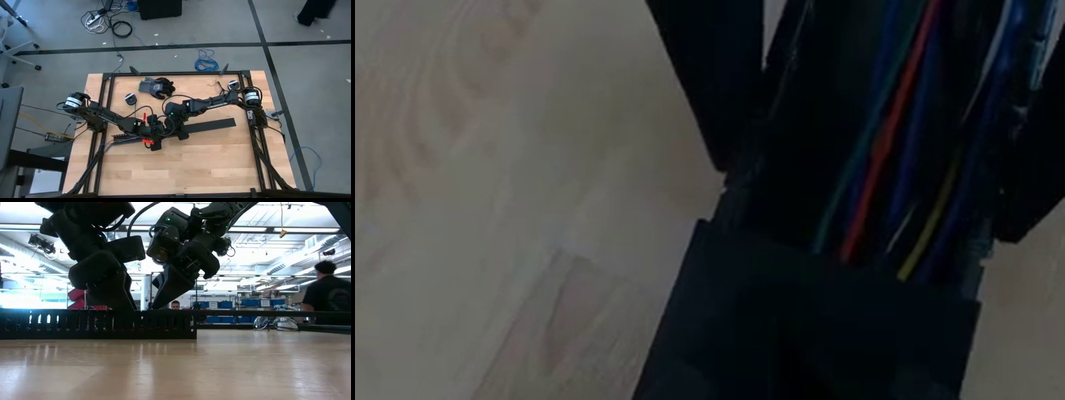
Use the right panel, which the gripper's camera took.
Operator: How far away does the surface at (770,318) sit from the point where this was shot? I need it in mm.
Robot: 92 millimetres
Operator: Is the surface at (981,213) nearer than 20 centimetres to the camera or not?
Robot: Yes
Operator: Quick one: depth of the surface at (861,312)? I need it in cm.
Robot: 11 centimetres
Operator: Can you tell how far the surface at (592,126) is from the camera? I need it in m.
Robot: 0.17 metres
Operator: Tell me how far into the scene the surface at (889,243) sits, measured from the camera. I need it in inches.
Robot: 4 inches
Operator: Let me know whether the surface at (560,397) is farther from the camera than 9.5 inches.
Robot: No
